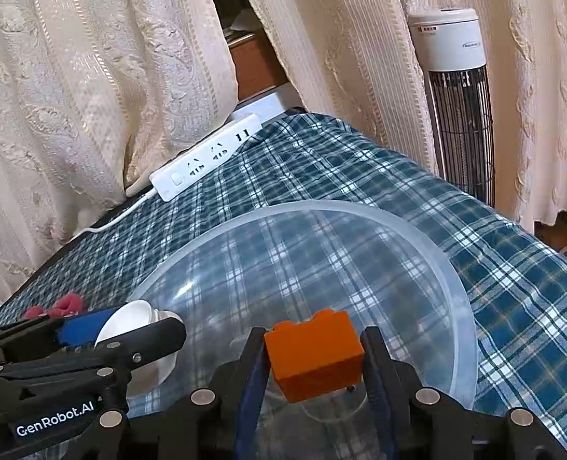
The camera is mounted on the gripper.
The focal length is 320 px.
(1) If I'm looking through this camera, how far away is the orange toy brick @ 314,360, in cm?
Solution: 10.0 centimetres.
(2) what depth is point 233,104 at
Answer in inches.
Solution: 17.8 inches.
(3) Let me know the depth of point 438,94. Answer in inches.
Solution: 17.7 inches.
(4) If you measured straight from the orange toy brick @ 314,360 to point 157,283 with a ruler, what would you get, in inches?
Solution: 6.6 inches.
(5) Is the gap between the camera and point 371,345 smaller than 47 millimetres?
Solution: Nope.
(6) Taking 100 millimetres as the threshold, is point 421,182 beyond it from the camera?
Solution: Yep.
